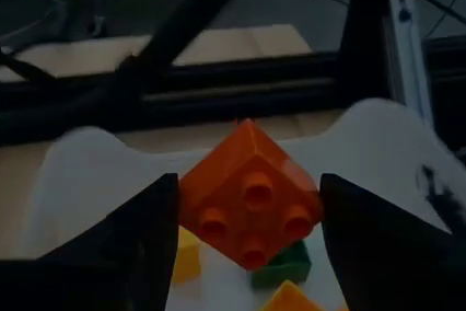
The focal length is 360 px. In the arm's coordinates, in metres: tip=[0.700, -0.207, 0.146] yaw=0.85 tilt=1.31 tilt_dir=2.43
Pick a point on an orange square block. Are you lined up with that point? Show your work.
Orange square block: at (249, 204)
Going straight down, the gripper lands at: (255, 194)
Gap right in the picture ≈ -0.002 m
Gap up in the picture ≈ -0.013 m
Picture right, in the arm's axes = (cos(yaw), sin(yaw)) = (cos(0.85), sin(0.85)) = (0.660, 0.751)
Picture up, in the arm's axes = (-sin(yaw), cos(yaw)) = (-0.751, 0.660)
Move = gap right * picture right + gap up * picture up = -0.002 * (0.660, 0.751) + (-0.013) * (-0.751, 0.660) = (0.008, -0.010) m
Target = tip + move = (0.700, -0.207) + (0.008, -0.010) = (0.708, -0.217) m
Distance to move = sqrt(0.008^2 + (-0.010)^2) = 0.013 m
Lined up (within 0.02 m)? 0.013 < 0.02, so yes
